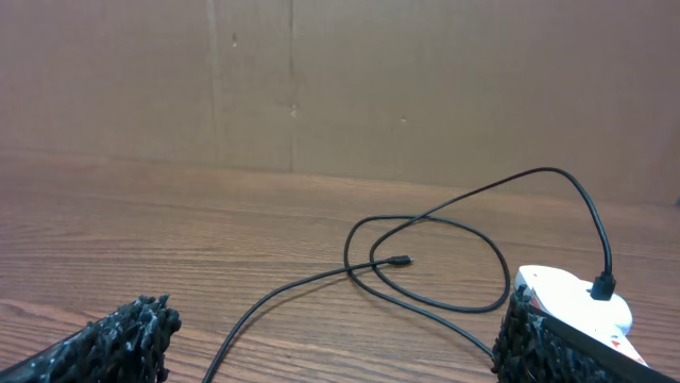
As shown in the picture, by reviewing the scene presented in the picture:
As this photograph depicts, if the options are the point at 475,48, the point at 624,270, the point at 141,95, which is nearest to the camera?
the point at 624,270

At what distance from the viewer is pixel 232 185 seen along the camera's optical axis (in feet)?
1.941

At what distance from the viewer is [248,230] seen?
1.535ft

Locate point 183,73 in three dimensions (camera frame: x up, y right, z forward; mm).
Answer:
(206, -273, 609)

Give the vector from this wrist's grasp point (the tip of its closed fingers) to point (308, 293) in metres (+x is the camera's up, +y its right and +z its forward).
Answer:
(-0.074, -0.029, 0.268)

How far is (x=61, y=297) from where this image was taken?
1.130 ft

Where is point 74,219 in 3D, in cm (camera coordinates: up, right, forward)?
(-4.2, -36.5, 47.6)

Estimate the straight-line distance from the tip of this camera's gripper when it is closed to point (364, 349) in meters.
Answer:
0.234

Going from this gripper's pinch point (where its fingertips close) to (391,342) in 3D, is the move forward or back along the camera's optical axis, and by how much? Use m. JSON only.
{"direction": "forward", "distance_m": 0.215}

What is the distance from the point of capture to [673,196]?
577 millimetres

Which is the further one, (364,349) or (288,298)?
(288,298)

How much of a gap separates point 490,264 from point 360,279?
164 mm

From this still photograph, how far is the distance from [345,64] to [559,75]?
332 mm

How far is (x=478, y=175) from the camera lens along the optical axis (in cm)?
60.6

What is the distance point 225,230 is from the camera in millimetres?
466

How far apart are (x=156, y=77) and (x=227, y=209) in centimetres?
30.0

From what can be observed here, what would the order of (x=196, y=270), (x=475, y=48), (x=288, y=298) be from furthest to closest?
(x=475, y=48), (x=196, y=270), (x=288, y=298)

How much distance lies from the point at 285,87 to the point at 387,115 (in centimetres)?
18.2

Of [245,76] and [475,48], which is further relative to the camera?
[245,76]

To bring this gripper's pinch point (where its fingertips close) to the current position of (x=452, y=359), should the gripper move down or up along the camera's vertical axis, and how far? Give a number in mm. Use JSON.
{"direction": "down", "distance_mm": 111}

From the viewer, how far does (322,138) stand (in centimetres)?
62.0

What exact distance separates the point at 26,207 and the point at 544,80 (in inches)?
31.69

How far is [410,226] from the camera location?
49.1cm

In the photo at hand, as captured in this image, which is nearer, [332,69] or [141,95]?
[332,69]

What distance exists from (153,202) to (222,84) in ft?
0.769

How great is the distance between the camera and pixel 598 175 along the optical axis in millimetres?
578

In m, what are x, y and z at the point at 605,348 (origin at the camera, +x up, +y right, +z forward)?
(-0.030, 0.051, 0.065)
